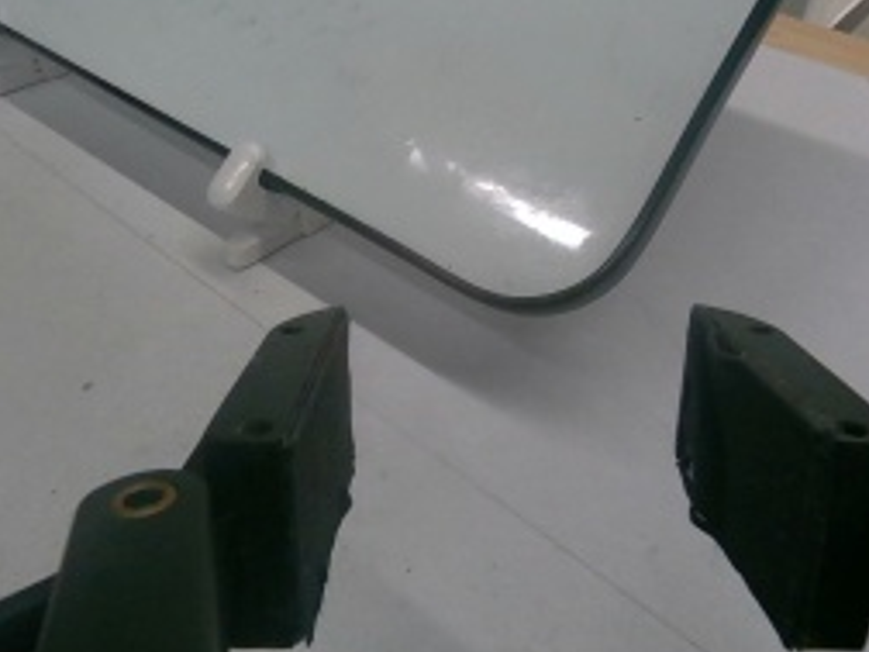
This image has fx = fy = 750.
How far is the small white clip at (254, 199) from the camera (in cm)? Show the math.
Physical size ≈ 3.5 cm
Edge pixels: (231, 154), (279, 246)
Size in the image = sqrt((279 - 231)^2 + (246 - 154)^2) = 104 px
Depth = focal length * physical size / size in the image = 750 * 3.5 / 104 = 25.2 cm
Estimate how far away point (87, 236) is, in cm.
25.4
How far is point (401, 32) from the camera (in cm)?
22.0
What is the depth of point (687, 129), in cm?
18.2
